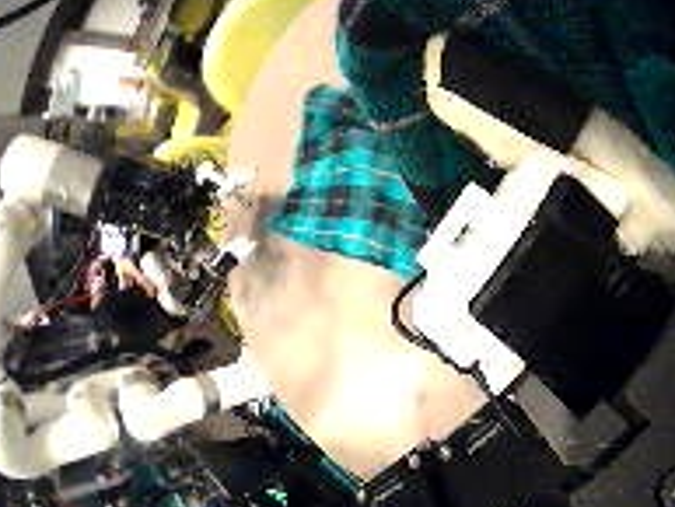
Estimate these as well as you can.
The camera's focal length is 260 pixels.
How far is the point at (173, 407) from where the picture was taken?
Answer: 404 mm
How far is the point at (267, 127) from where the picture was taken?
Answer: 483 mm
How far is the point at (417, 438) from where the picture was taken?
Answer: 276 mm
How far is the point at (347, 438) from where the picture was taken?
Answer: 345 mm
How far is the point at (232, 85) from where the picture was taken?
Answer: 625 mm
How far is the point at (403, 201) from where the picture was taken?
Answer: 284 mm
